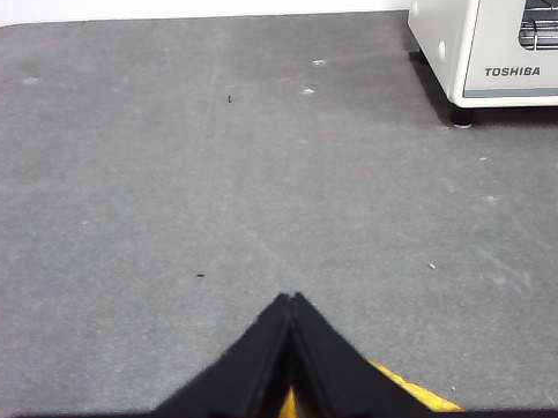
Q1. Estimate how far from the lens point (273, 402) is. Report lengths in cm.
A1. Around 9.6 cm

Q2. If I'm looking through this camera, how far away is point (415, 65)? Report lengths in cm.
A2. Around 55.4 cm

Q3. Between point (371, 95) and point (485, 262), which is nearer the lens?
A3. Point (485, 262)

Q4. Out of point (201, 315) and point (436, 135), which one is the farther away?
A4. Point (436, 135)

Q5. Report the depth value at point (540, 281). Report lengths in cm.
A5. Around 29.0 cm

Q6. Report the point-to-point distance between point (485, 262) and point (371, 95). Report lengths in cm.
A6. Around 24.1 cm

